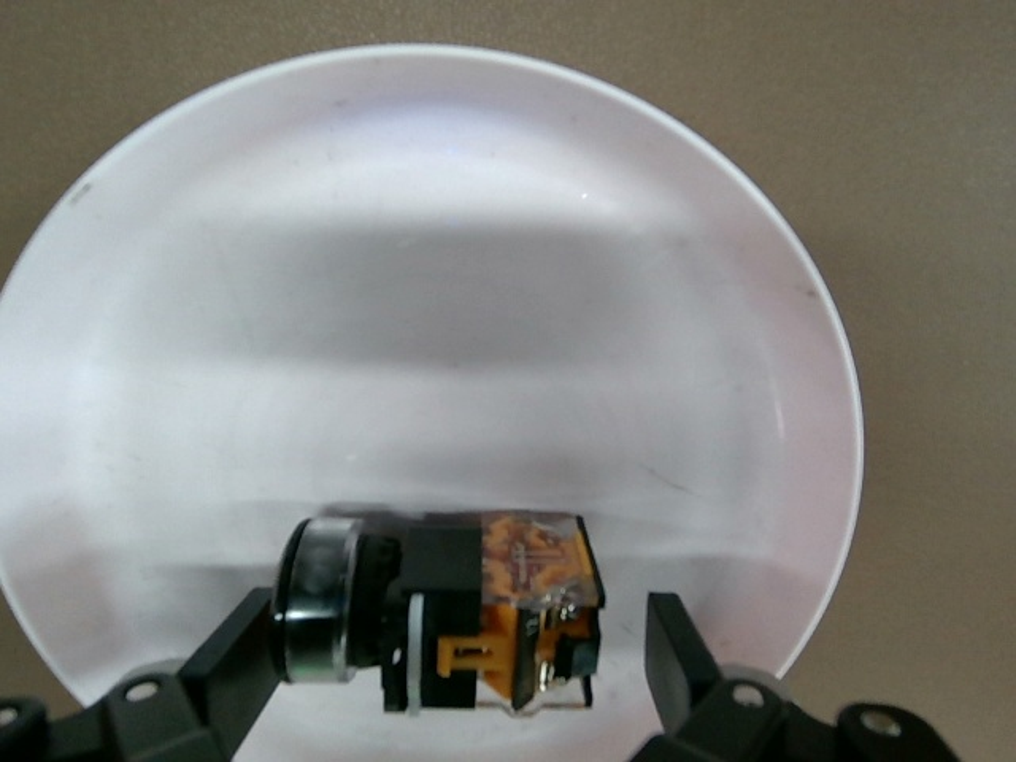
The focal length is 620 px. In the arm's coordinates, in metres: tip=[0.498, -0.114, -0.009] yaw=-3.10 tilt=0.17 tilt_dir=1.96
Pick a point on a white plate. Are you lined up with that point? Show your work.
White plate: pixel (400, 277)
Where the gripper would land: (471, 607)
Error right in the image ≈ -0.012 m
Error up in the image ≈ 0.089 m
Image right, in the arm's axes = (cos(yaw), sin(yaw)) = (cos(-3.10), sin(-3.10)) = (-0.999, -0.042)
Image up, in the arm's axes = (-sin(yaw), cos(yaw)) = (0.042, -0.999)
Move = error right × image right + error up × image up = -0.012 × (-0.999, -0.042) + 0.089 × (0.042, -0.999) = (0.016, -0.088) m
New position = tip + move = (0.498, -0.114) + (0.016, -0.088) = (0.514, -0.202) m
Length of the move = √(0.016² + (-0.088)²) = 0.089 m
Lined up (within 0.02 m)? 0.089 ≥ 0.02, so no
